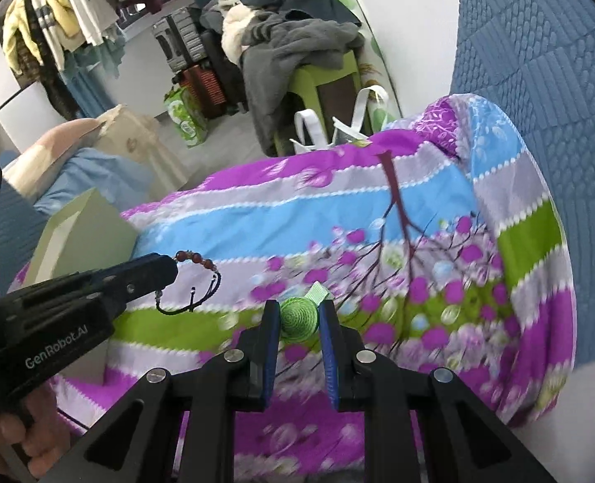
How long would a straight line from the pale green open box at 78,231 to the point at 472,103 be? 47.2 cm
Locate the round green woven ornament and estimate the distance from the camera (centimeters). 298,317, 11.8 cm
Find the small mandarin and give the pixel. not in view
